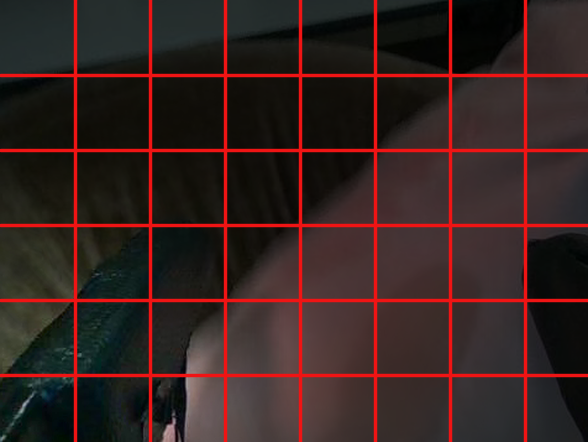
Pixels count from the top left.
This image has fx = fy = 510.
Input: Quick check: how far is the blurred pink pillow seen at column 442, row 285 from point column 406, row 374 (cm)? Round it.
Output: 3
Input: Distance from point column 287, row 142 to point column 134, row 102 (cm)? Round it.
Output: 18
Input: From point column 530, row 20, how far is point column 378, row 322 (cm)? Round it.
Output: 12
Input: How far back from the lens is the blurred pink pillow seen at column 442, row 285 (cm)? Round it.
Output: 14
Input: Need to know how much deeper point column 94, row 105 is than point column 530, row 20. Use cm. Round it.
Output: 41
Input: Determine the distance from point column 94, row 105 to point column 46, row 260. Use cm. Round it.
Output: 18
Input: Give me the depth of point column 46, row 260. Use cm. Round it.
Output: 57
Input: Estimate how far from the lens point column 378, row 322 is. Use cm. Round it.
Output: 14
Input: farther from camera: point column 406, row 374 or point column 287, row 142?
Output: point column 287, row 142
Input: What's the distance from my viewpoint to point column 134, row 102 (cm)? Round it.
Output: 59
